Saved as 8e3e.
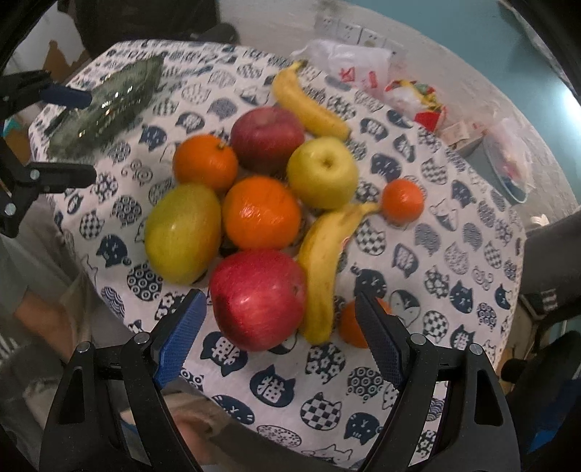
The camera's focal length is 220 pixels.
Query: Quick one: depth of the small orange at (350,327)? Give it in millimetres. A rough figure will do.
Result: 163mm
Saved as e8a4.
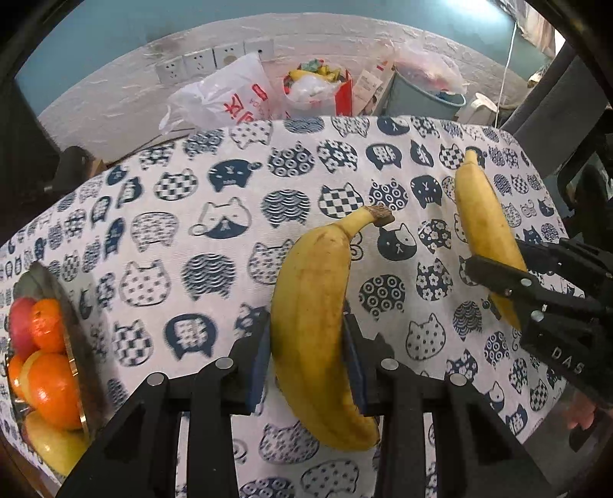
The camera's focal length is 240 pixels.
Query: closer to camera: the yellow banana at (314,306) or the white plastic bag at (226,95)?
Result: The yellow banana
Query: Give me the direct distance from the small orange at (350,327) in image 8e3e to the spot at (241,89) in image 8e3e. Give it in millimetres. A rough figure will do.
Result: 316mm
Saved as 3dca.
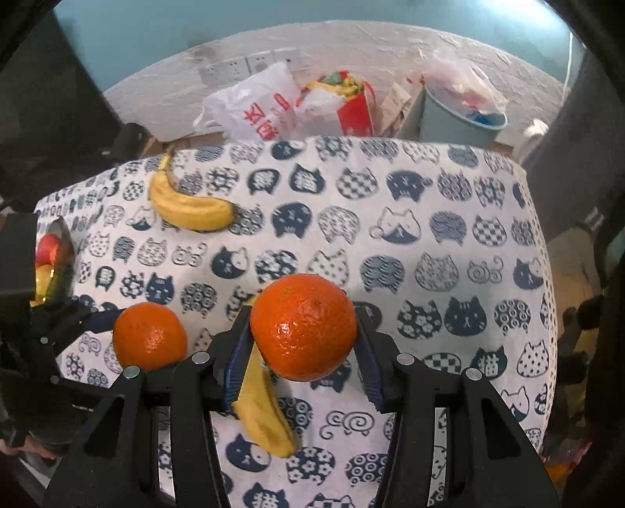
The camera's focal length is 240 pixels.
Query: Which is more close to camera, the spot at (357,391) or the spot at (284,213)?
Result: The spot at (357,391)
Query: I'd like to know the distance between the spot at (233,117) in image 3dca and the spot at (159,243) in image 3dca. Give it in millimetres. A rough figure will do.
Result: 482mm
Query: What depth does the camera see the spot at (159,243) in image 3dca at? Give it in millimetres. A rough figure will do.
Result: 248mm
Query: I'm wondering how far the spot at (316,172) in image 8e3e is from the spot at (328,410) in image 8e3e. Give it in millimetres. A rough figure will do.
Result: 200mm
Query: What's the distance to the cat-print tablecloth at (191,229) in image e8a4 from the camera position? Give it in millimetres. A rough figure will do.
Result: 171mm
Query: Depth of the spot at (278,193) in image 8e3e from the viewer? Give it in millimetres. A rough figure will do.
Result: 174mm
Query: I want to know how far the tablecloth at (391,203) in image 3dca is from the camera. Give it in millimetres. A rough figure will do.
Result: 220mm
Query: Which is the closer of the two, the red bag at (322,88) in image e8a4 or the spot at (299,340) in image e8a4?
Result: The spot at (299,340) in image e8a4
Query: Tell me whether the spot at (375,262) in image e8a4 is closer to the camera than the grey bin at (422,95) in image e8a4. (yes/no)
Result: Yes
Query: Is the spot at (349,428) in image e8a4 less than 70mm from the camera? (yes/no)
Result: No
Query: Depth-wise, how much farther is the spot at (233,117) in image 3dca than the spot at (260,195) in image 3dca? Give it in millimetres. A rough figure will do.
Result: 323mm
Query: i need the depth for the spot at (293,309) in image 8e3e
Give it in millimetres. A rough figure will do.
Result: 136mm
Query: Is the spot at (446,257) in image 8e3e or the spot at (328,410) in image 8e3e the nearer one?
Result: The spot at (328,410) in image 8e3e
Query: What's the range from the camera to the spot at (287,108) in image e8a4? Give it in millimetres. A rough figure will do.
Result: 494mm
